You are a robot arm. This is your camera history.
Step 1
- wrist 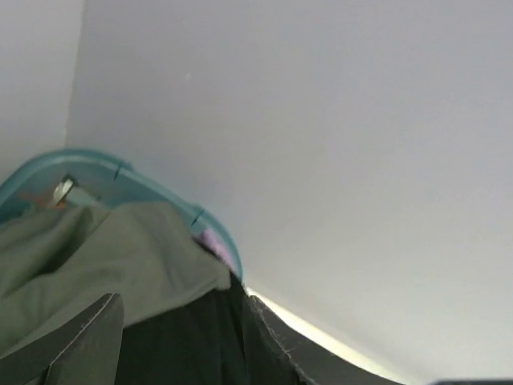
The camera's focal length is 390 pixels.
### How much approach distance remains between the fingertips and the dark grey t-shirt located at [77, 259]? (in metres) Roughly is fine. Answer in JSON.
{"estimate_m": 0.12}

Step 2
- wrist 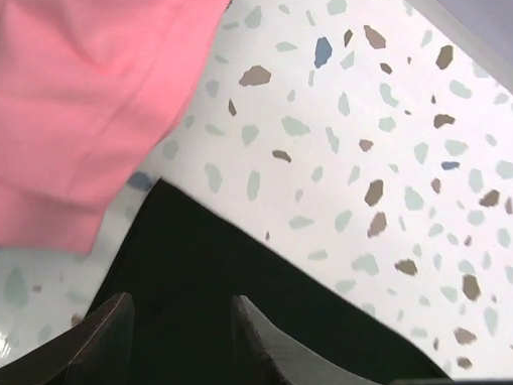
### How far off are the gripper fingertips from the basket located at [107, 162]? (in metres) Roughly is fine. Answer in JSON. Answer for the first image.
{"estimate_m": 0.30}

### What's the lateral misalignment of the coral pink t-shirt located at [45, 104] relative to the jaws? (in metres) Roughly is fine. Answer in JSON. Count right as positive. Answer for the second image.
{"right_m": -0.05}

